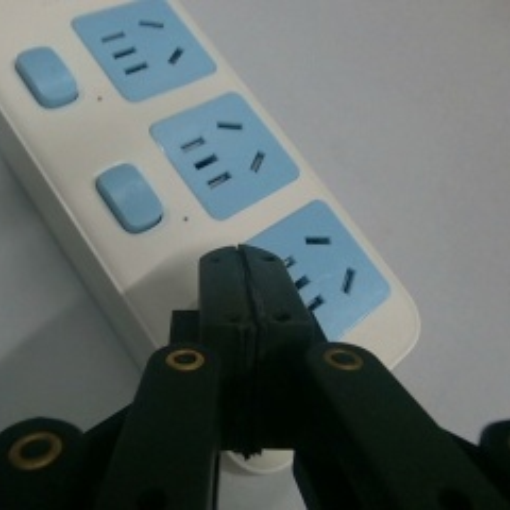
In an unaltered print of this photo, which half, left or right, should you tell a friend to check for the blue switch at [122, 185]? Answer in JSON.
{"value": "left"}
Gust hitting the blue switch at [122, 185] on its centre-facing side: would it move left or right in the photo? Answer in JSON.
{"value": "left"}
